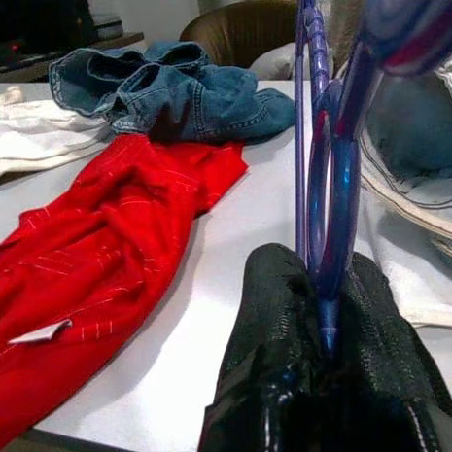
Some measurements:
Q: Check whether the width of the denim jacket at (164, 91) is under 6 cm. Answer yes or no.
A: no
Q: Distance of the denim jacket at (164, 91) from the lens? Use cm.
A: 42.1 cm
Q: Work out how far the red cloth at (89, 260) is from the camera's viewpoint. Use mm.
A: 283 mm
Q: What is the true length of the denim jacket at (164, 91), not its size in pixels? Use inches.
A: 12.1 in
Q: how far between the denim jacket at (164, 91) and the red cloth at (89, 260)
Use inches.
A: 8.7 in
